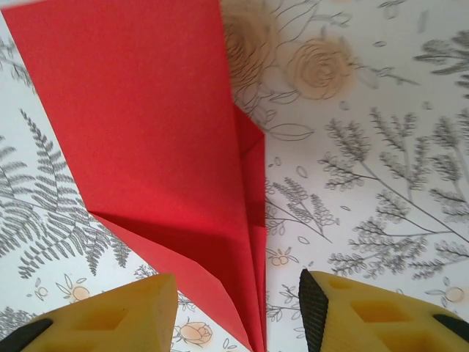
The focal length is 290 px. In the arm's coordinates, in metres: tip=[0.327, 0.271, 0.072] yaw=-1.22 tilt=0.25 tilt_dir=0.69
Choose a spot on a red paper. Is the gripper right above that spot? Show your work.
Red paper: at (129, 75)
Going straight down, the gripper lands at: (247, 226)
Offset right in the picture ≈ -0.050 m
Offset up in the picture ≈ 0.073 m
Picture right, in the arm's axes = (cos(yaw), sin(yaw)) = (cos(-1.22), sin(-1.22)) = (0.344, -0.939)
Picture up, in the arm's axes = (-sin(yaw), cos(yaw)) = (0.939, 0.344)
Move = offset right × picture right + offset up × picture up = -0.050 × (0.344, -0.939) + 0.073 × (0.939, 0.344) = (0.051, 0.072) m
Goal = tip + move = (0.327, 0.271) + (0.051, 0.072) = (0.378, 0.343) m
Distance to move = √(0.051² + 0.072²) = 0.088 m
Lined up (within 0.02 m)? 0.088 ≥ 0.02, so no
